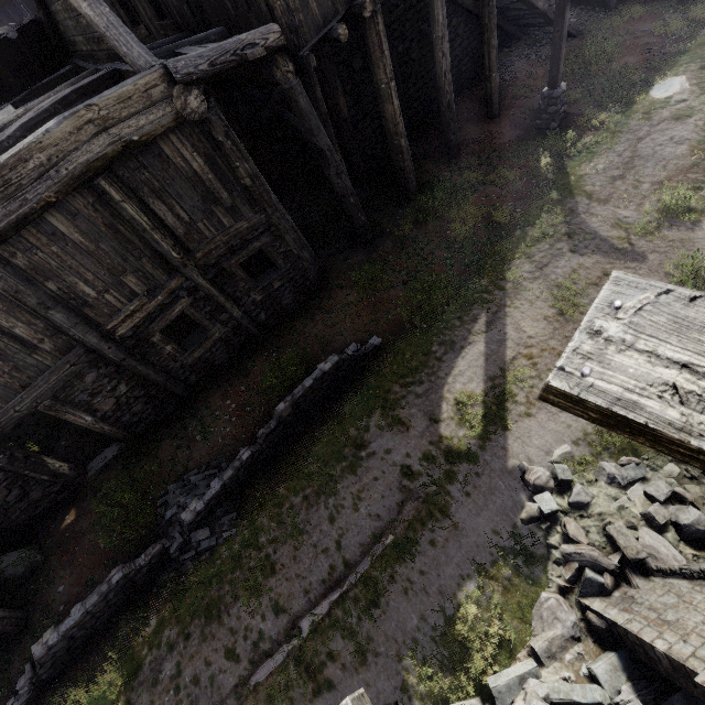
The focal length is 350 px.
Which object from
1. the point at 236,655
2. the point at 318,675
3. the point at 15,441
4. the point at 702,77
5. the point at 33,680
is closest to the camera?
the point at 318,675

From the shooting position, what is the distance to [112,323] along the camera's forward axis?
7508 mm

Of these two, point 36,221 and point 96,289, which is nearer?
point 36,221

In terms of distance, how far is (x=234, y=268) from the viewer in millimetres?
8688

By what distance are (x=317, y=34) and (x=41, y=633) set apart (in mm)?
13718

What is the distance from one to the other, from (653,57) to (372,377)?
15.1 metres

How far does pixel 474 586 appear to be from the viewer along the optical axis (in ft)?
17.8

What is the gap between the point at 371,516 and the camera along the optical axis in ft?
21.2

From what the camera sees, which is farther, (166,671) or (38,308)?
(38,308)

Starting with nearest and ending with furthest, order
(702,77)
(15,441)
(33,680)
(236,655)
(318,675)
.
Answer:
(318,675) → (236,655) → (33,680) → (15,441) → (702,77)

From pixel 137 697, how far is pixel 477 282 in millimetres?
10576

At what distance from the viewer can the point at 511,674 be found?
4.71 metres

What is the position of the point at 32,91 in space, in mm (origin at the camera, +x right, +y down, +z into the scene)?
(-8681, -7067, 9562)

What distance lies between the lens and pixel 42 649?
6.01 m

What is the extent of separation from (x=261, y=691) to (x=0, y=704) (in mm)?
5232

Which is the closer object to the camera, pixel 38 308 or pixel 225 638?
pixel 225 638

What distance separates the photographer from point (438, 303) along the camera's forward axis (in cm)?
852

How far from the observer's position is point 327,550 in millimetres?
6340

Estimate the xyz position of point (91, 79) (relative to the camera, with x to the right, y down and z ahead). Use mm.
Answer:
(-5347, -5595, 7234)

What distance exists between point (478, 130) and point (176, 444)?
14406 mm

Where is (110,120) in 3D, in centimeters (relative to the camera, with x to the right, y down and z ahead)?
(-416, -399, 607)

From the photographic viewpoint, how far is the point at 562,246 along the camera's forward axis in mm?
8773

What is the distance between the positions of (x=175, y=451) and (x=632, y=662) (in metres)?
9.02
